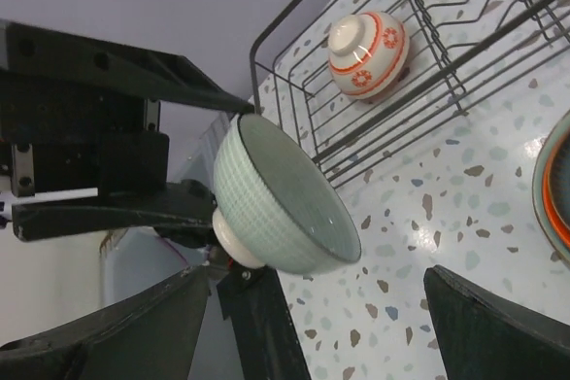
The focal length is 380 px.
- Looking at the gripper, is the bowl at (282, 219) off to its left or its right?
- Left, that's it.
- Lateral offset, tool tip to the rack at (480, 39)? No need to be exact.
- It comes to 18cm right.
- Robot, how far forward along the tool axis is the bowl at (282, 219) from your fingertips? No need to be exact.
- Roughly 4cm.
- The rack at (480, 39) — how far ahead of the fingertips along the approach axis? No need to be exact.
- That'd be 36cm.
